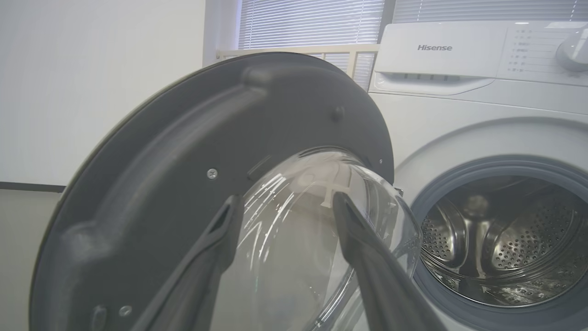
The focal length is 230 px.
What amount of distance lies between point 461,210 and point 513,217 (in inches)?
3.05

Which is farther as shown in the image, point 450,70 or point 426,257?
point 426,257

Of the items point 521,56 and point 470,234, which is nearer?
point 521,56

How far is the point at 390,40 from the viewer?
0.397m

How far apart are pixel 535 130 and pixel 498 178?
91 mm

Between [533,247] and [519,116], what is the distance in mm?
233

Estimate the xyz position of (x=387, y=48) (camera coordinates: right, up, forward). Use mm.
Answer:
(168, 201, 399)

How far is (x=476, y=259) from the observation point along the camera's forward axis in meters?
0.421

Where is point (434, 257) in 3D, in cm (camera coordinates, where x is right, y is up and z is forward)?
(28.6, -19.4, 45.5)

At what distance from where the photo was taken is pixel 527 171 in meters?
0.337

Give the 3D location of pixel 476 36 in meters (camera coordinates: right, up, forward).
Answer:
(0.288, 0.199, 0.345)

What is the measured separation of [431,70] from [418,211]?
0.249 meters

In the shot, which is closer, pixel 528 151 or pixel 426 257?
pixel 528 151

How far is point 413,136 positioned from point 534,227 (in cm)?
25.3

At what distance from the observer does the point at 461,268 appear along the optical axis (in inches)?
17.06

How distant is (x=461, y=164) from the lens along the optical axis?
38.0cm

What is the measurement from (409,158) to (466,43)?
0.203 metres

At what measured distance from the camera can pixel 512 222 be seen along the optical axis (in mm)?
382

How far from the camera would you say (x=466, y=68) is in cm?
35.2

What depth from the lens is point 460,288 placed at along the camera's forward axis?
0.430 metres

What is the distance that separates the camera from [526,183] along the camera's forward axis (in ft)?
1.148
